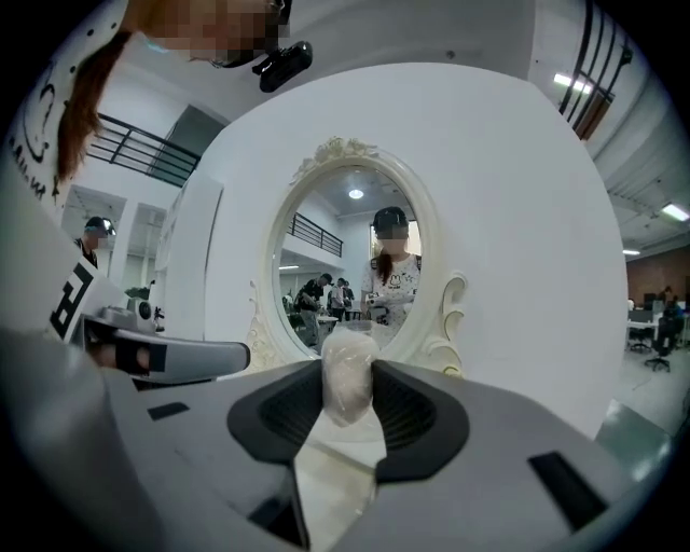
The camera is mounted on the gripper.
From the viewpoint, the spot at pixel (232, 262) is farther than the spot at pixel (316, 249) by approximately 21.9 centimetres.
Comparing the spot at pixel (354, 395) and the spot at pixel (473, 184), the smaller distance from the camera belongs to the spot at pixel (354, 395).
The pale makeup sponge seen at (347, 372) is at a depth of 10.0 centimetres.
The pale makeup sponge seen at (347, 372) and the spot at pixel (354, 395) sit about 1.7 centimetres from each other.
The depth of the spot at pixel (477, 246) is 27.1 centimetres.
